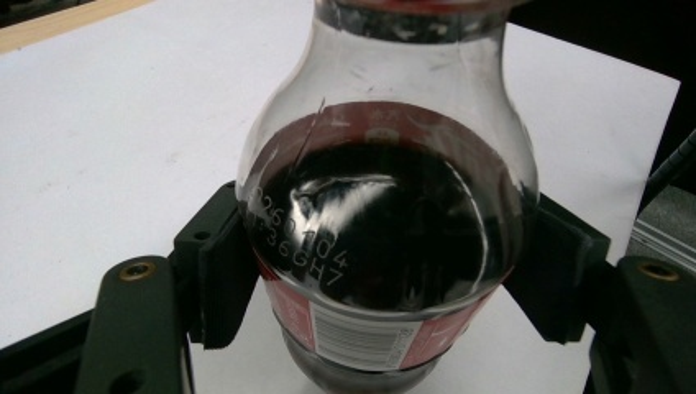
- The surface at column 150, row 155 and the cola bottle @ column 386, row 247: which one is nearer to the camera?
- the cola bottle @ column 386, row 247
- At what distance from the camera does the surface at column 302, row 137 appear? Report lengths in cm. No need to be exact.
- 7 cm
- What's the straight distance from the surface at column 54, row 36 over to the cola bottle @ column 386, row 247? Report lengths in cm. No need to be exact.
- 42 cm
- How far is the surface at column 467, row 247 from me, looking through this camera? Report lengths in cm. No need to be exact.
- 7 cm
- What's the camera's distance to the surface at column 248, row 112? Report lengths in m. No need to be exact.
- 0.28 m
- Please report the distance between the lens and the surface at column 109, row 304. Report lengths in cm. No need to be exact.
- 6 cm
